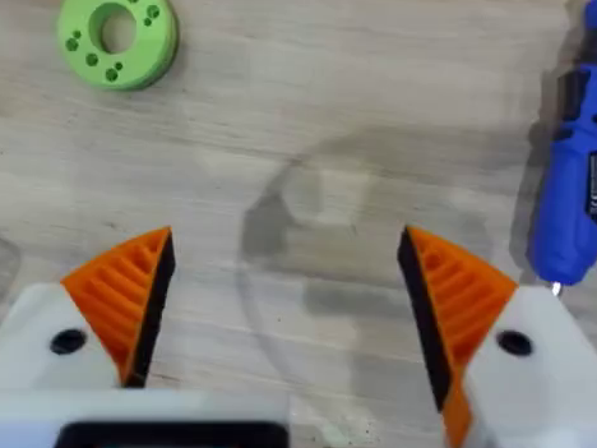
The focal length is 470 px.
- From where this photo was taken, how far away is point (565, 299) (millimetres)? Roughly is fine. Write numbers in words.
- Three hundred eighty millimetres.
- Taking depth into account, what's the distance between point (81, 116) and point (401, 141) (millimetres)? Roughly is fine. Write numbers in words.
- Two hundred sixty-one millimetres.
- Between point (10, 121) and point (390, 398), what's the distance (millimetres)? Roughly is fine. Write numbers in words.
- Three hundred ninety-four millimetres.
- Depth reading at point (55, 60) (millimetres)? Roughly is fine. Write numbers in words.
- Three hundred seventy-two millimetres.
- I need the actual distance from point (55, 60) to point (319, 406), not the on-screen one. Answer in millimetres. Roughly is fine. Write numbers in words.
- Three hundred sixty-two millimetres.
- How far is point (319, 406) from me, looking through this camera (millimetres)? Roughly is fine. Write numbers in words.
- Four hundred millimetres.
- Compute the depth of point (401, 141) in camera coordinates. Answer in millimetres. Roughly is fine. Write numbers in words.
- Three hundred seventy millimetres.
